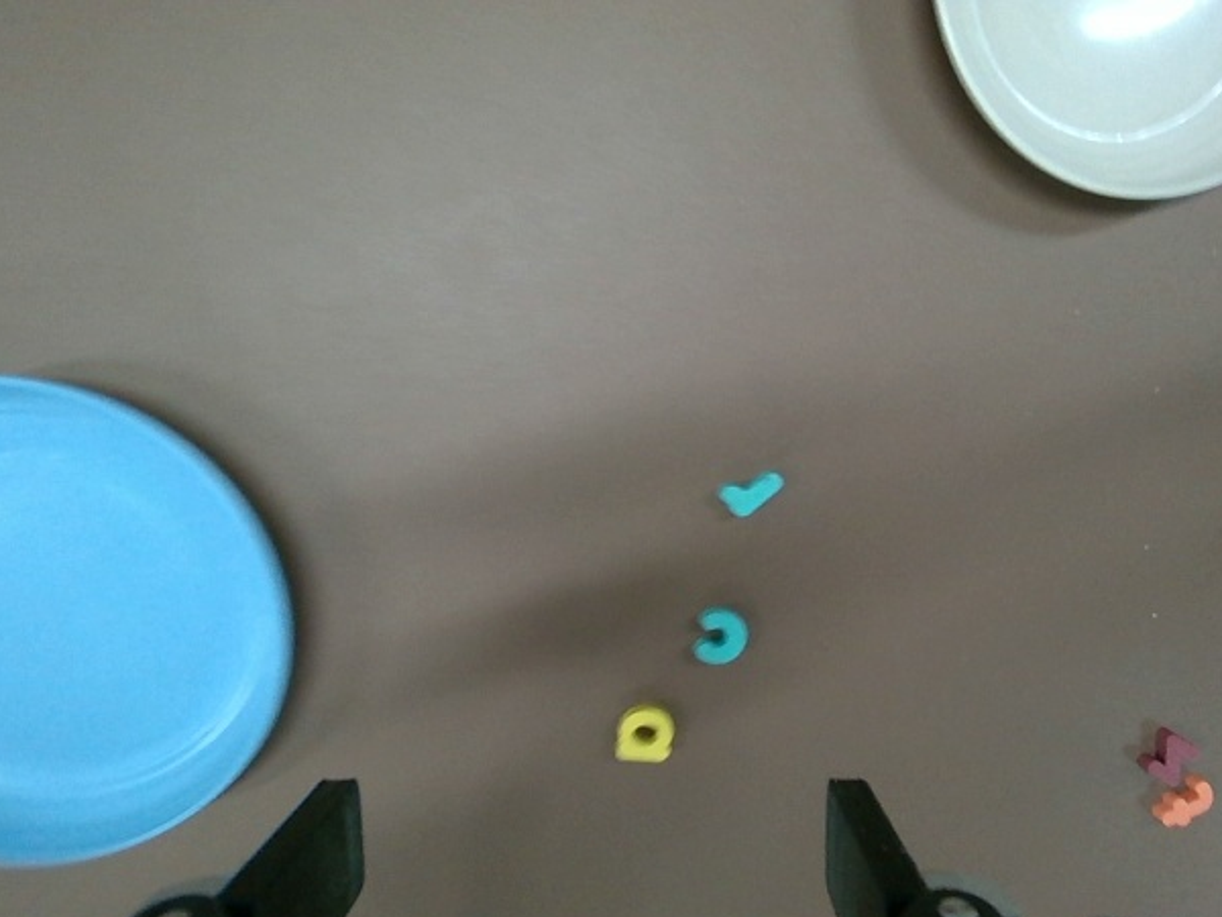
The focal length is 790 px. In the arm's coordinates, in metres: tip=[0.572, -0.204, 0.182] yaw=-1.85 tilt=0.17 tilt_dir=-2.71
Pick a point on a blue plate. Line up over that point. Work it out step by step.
Blue plate: pixel (139, 610)
Where the gripper would land: (574, 547)
Gap right in the image ≈ -0.181 m
Gap up in the image ≈ -0.015 m
Image right, in the arm's axes = (cos(yaw), sin(yaw)) = (cos(-1.85), sin(-1.85)) = (-0.276, -0.961)
Image up, in the arm's axes = (-sin(yaw), cos(yaw)) = (0.961, -0.276)
Move = gap right × image right + gap up × image up = -0.181 × (-0.276, -0.961) + (-0.015) × (0.961, -0.276) = (0.036, 0.178) m
Goal = tip + move = (0.572, -0.204) + (0.036, 0.178) = (0.608, -0.026) m
Length of the move = √(0.036² + 0.178²) = 0.182 m
Lined up already (within 0.02 m)? 0.182 ≥ 0.02, so no
